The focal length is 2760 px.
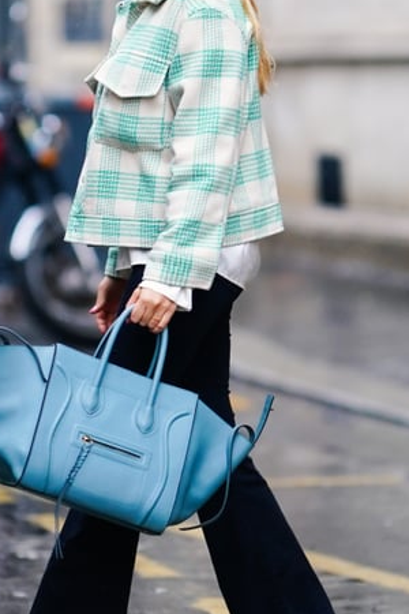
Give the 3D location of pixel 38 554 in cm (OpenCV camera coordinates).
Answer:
(-47, 70, 787)

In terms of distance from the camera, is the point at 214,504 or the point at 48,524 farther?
the point at 48,524

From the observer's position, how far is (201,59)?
5.59m

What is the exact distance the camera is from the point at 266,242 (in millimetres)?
18013

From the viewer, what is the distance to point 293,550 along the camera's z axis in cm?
589

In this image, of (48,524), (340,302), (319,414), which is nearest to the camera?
(48,524)

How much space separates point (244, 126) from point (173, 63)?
20cm

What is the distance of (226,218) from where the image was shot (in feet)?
18.5

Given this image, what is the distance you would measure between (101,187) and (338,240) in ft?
37.4

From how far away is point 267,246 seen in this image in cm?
1825

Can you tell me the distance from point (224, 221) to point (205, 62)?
0.33 meters

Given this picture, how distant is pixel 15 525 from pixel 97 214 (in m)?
2.89

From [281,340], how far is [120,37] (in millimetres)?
7532

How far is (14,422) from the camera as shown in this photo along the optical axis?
214 inches

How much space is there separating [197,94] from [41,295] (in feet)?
25.2

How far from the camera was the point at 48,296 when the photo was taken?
13234 millimetres

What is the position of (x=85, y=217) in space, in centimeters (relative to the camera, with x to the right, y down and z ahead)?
(-25, -18, 567)

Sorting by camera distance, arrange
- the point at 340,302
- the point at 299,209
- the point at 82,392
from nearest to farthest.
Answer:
1. the point at 82,392
2. the point at 340,302
3. the point at 299,209

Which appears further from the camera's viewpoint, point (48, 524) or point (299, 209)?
point (299, 209)

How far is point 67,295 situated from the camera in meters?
13.3

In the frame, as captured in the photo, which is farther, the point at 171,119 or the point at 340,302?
the point at 340,302

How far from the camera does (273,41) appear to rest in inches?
713

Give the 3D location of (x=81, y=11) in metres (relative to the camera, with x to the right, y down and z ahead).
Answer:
(-0.74, -1.77, 16.52)
